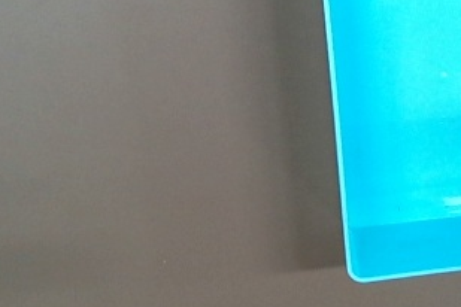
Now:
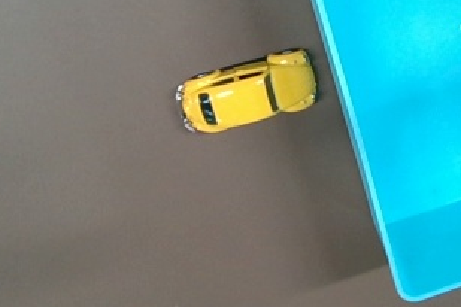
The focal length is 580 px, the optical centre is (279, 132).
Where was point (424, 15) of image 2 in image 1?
[414, 59]
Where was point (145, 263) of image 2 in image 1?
[146, 216]
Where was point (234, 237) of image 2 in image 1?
[224, 211]
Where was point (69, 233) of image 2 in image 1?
[91, 176]
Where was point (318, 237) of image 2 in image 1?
[293, 227]
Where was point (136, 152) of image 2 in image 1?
[161, 121]
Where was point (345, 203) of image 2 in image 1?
[321, 202]
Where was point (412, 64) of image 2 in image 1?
[397, 97]
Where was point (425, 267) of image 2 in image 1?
[375, 261]
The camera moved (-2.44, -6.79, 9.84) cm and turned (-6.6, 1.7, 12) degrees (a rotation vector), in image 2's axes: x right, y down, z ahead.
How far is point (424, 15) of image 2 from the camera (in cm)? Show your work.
Match in image 1: (414, 59)
Lens distortion: small
With the camera's turn undone = (414, 59) rotated by (6.6, -1.7, -12) degrees = (374, -34)
Disparity in x = 374 − 424 = -50 px
Pixels from centre = 374 − 279 = 95 px
Depth = (focal length × move right − pixels from centre × move ahead) ÷ disparity = (580 × (-2.44) − 95 × 9.84) ÷ (-50) = (-1415.2 − 934.8) ÷ (-50) = -2350 ÷ (-50) = 47.0 cm
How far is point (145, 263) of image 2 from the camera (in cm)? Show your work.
Match in image 1: (146, 216)
Lens distortion: small
With the camera's turn undone = (146, 216) rotated by (6.6, -1.7, -12) degrees = (143, 177)
Disparity in y = 177 − 263 = -86 px
Pixels from centre = 177 − 132 = 45 px
Depth = (focal length × move down − pixels from centre × move ahead) ÷ disparity = (580 × (-6.79) − 45 × 9.84) ÷ (-86) = (-3938.2 − 442.8) ÷ (-86) = -4381 ÷ (-86) = 50.9 cm
